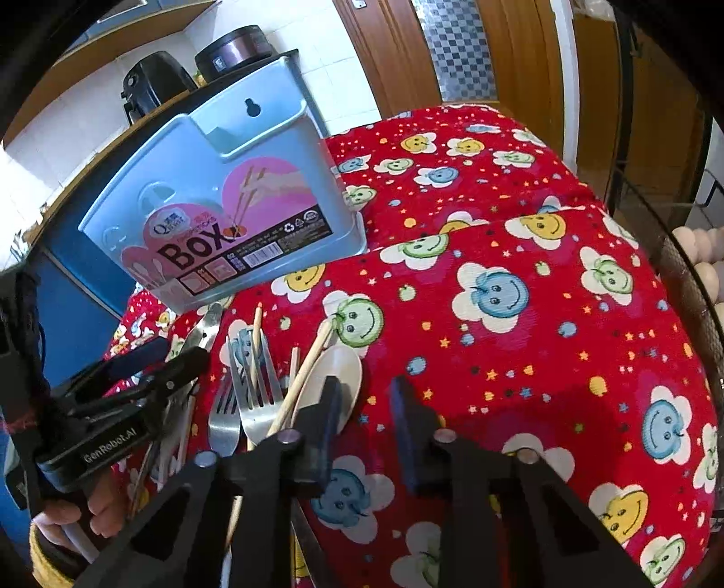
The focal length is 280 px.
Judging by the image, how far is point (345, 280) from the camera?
6.17 inches

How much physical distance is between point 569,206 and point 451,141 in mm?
143

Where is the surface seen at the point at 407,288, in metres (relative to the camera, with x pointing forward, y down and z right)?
(0.141, -0.013, 0.023)

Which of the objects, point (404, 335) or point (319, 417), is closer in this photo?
point (319, 417)

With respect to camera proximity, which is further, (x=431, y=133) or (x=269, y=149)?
(x=431, y=133)

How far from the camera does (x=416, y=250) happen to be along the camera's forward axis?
0.15 meters

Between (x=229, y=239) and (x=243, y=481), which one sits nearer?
(x=243, y=481)

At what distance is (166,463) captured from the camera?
0.448 ft

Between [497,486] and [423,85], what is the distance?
132.8cm

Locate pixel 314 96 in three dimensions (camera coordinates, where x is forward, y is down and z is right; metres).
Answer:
(1.035, -1.066, -0.239)

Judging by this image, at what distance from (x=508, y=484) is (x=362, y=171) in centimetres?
27.9

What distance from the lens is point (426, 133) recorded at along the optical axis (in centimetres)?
24.9

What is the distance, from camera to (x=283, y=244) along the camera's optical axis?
0.17 m

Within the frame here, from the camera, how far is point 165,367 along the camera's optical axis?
137mm

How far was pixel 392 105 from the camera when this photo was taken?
3.256ft

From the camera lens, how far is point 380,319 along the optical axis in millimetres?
139

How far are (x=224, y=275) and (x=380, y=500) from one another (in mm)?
170

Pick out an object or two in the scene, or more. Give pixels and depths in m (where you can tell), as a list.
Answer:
- plastic spoon (331, 371)
- forks (254, 389): 0.140 m
- utensil holder (217, 190): 0.127 m
